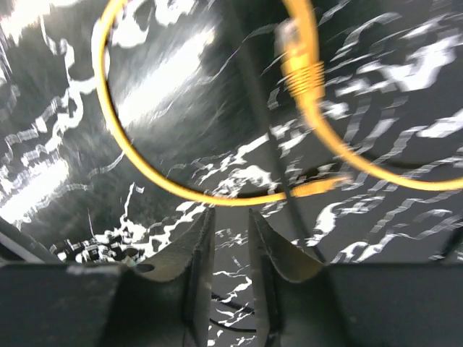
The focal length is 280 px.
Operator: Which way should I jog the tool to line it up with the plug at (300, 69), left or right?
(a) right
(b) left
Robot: a
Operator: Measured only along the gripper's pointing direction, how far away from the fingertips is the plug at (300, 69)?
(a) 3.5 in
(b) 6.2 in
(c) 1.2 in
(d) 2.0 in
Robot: a
